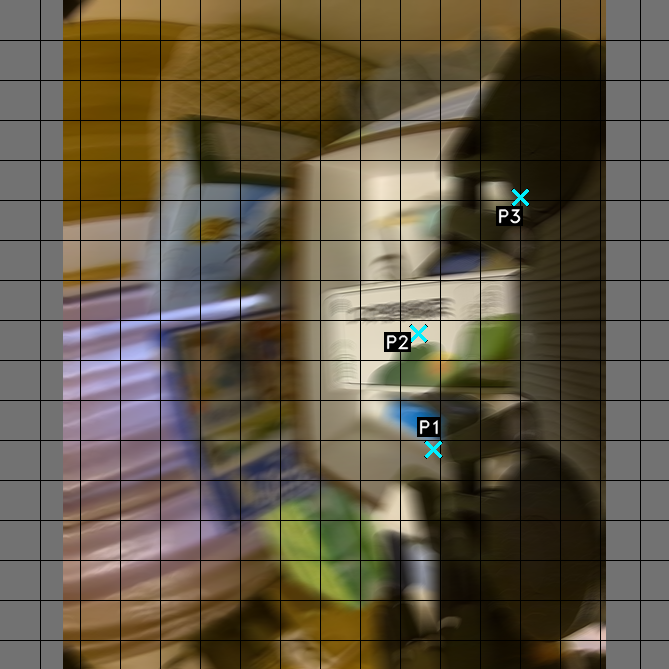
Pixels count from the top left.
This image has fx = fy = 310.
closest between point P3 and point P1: point P3
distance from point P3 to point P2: 8.3 cm
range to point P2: 13.1 cm
